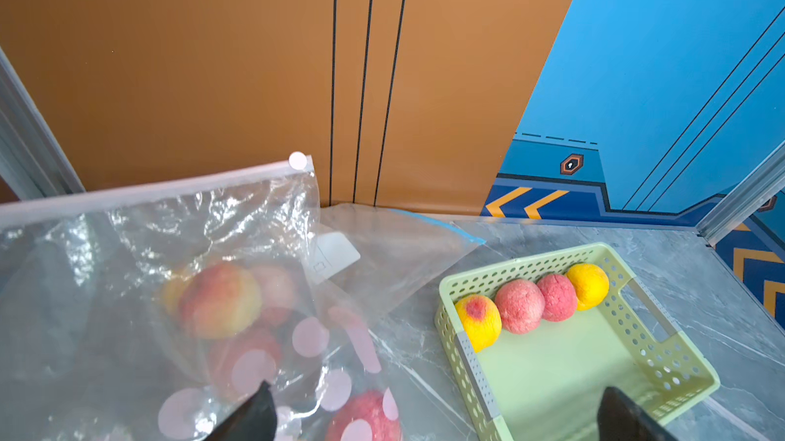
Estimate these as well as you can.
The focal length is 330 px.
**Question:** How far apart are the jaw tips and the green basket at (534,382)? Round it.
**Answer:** 37 cm.

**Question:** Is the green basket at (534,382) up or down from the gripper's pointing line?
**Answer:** Down.

